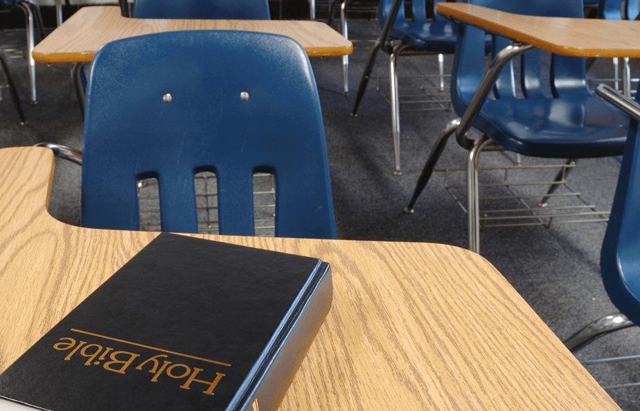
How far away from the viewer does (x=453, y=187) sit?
2601mm

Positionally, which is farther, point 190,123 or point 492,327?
point 190,123

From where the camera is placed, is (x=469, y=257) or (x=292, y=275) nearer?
(x=292, y=275)

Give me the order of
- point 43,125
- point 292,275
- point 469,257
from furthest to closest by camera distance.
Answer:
point 43,125
point 469,257
point 292,275

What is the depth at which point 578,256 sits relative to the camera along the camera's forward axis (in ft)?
7.12

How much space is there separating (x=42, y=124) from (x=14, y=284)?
9.29 ft

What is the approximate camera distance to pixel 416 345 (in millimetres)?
508

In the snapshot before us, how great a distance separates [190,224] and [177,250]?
476mm

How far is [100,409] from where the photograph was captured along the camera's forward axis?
0.33 meters

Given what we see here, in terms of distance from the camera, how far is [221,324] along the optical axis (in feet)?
1.38

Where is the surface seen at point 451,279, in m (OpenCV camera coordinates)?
(0.14, 0.08, 0.61)

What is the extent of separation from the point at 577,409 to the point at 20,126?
10.5 feet

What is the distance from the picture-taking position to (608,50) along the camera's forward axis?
5.05ft

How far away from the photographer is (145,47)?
941mm

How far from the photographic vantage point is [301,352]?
459 millimetres

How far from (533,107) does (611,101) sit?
0.91m

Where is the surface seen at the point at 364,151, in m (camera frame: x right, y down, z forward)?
(0.22, -0.27, 2.95)

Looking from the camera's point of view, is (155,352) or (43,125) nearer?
(155,352)

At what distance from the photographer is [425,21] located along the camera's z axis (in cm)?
301

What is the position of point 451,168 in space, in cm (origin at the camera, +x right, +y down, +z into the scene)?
(59, -16, 266)

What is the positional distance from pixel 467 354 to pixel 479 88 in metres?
1.38

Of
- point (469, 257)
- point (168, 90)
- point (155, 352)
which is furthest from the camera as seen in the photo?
point (168, 90)

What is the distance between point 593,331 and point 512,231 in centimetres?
123
